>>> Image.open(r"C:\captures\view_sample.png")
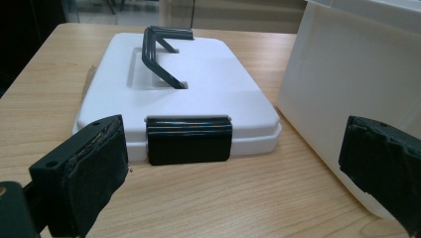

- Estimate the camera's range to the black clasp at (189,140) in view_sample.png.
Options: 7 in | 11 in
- 7 in
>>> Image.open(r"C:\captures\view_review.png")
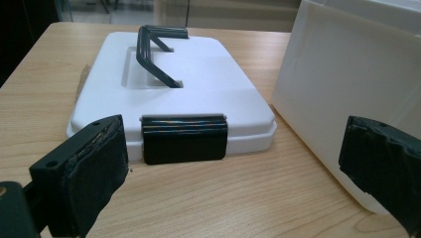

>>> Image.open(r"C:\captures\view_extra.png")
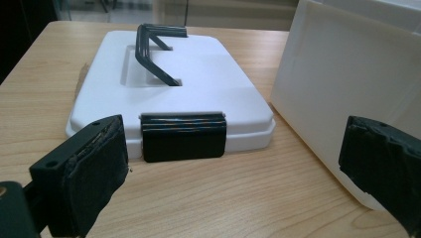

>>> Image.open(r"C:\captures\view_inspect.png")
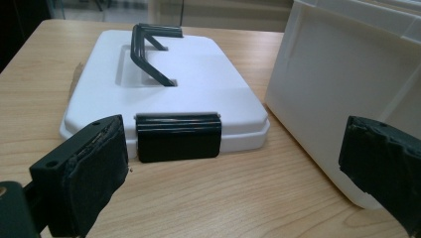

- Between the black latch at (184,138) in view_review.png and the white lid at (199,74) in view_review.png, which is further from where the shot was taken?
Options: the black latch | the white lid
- the white lid
